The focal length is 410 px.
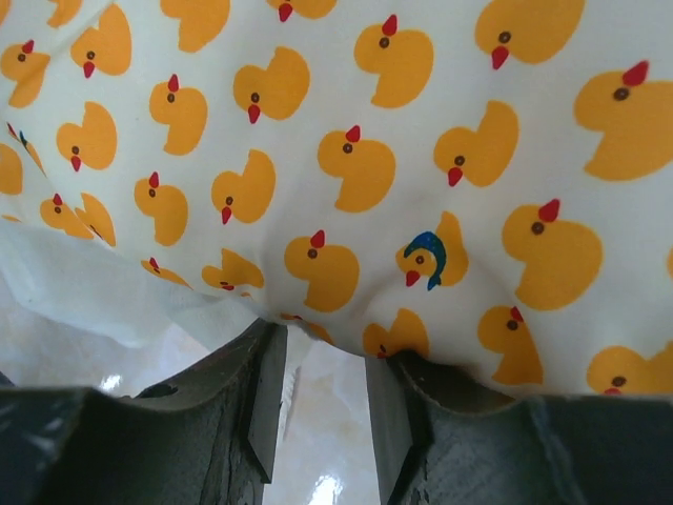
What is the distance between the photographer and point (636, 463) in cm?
3.0

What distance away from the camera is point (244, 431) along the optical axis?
7.9cm

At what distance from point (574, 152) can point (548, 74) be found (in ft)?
0.050

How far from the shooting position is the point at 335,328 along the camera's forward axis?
10.7 cm

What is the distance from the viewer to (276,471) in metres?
0.233

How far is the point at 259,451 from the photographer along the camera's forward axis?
0.310 ft

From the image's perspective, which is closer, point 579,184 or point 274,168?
point 579,184

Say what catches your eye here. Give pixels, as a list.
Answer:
- bedspread (347, 127)

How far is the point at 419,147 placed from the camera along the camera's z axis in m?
0.088

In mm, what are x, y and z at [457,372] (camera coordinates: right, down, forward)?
(27, 26, 90)

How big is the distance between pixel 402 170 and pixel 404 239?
0.015m

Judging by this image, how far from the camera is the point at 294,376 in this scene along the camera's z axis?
0.737 ft

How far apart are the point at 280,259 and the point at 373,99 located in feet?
0.144

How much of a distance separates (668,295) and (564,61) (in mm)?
46

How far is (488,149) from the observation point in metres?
0.082

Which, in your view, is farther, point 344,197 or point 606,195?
point 344,197

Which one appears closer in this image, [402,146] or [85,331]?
[402,146]

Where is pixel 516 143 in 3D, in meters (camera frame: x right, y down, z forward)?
(0.035, -0.022, 0.080)
